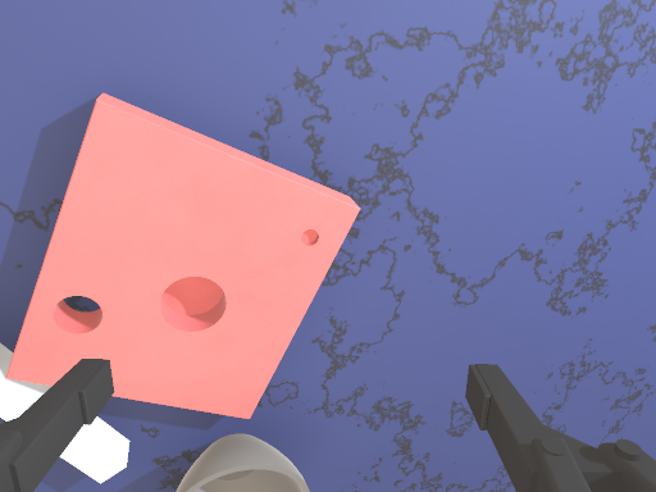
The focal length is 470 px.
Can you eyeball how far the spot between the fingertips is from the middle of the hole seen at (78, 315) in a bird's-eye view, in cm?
8.9 cm
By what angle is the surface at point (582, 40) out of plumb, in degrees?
90°
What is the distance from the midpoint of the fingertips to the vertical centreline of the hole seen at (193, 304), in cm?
4.9 cm
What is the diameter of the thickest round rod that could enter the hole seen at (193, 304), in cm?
3.2 cm
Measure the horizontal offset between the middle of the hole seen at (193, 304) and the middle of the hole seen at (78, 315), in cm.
5.3 cm
